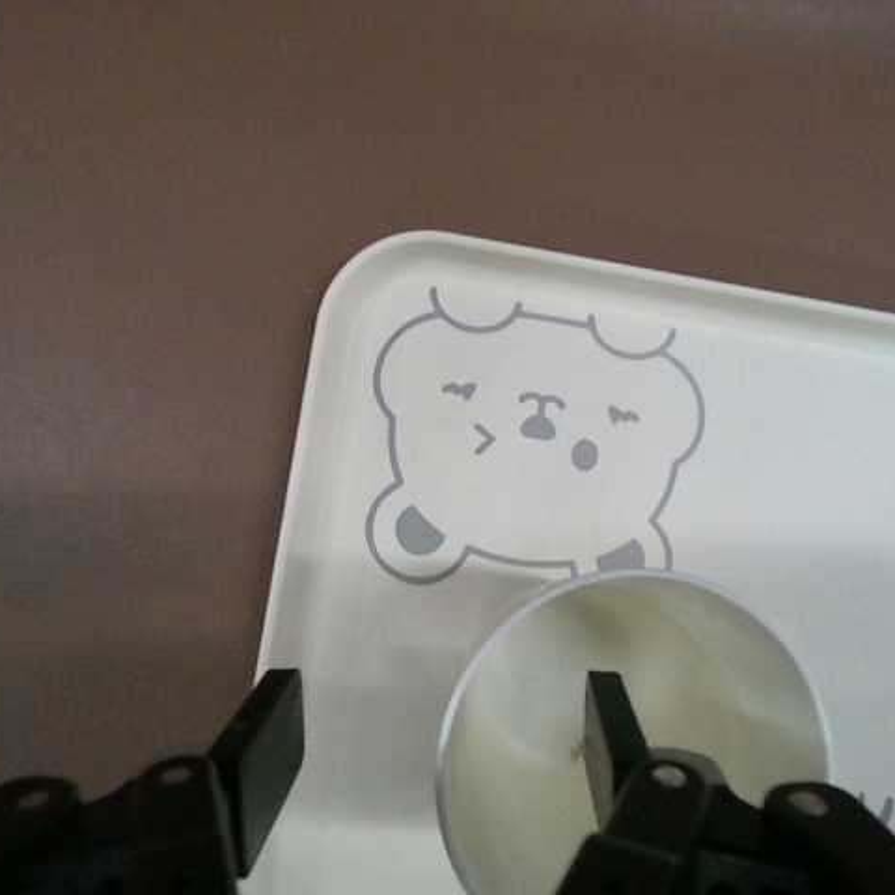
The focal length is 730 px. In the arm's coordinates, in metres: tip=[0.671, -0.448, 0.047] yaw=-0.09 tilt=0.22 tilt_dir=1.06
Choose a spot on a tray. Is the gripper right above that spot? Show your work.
Tray: at (851, 467)
Spot straight below the gripper: (441, 728)
Gap right in the picture ≈ 0.134 m
Gap up in the picture ≈ 0.063 m
Picture right, in the arm's axes = (cos(yaw), sin(yaw)) = (cos(-0.09), sin(-0.09)) = (0.996, -0.090)
Picture up, in the arm's axes = (-sin(yaw), cos(yaw)) = (0.090, 0.996)
Move = gap right × picture right + gap up × picture up = 0.134 × (0.996, -0.090) + 0.063 × (0.090, 0.996) = (0.139, 0.051) m
Goal = tip + move = (0.671, -0.448) + (0.139, 0.051) = (0.810, -0.397) m
Distance to move = √(0.139² + 0.051²) = 0.148 m
Lined up (within 0.02 m)? 0.148 ≥ 0.02, so no
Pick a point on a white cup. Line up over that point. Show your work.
White cup: at (715, 685)
Spot straight below the gripper: (441, 728)
Gap right in the picture ≈ 0.072 m
Gap up in the picture ≈ 0.004 m
Picture right, in the arm's axes = (cos(yaw), sin(yaw)) = (cos(-0.09), sin(-0.09)) = (0.996, -0.090)
Picture up, in the arm's axes = (-sin(yaw), cos(yaw)) = (0.090, 0.996)
Move = gap right × picture right + gap up × picture up = 0.072 × (0.996, -0.090) + 0.004 × (0.090, 0.996) = (0.072, -0.002) m
Goal = tip + move = (0.671, -0.448) + (0.072, -0.002) = (0.743, -0.450) m
Distance to move = √(0.072² + (-0.002)²) = 0.072 m
Lined up before the move (within 0.02 m)? 0.072 ≥ 0.02, so no
